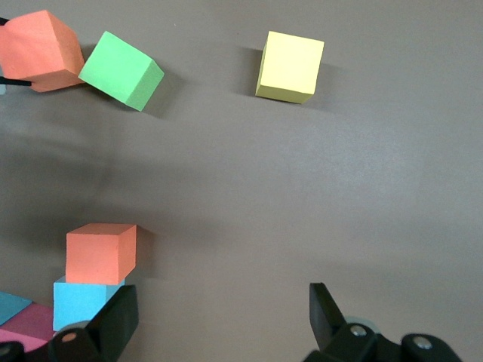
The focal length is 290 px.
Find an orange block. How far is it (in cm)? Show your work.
Location: (101, 249)
Opposite edges: (67, 253), (135, 254)
Size in the image = √((135 - 67)² + (254 - 253)²) = 68 px
Real size ≈ 8.1 cm
Depth = focal length · real size / size in the image = 290 · 8.1 / 68 = 34.5 cm
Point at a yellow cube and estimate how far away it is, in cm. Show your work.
Location: (290, 59)
Opposite edges: (283, 100), (295, 36)
Size in the image = √((295 - 283)² + (100 - 36)²) = 65 px
Real size ≈ 7.4 cm
Depth = focal length · real size / size in the image = 290 · 7.4 / 65 = 33.0 cm
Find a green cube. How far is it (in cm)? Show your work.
Location: (116, 68)
Opposite edges: (109, 94), (137, 49)
Size in the image = √((137 - 109)² + (94 - 49)²) = 53 px
Real size ≈ 5.9 cm
Depth = focal length · real size / size in the image = 290 · 5.9 / 53 = 32.3 cm
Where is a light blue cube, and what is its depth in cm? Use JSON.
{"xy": [78, 302], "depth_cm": 34.0}
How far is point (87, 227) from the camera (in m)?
0.37
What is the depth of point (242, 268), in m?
0.40
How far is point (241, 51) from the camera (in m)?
0.38
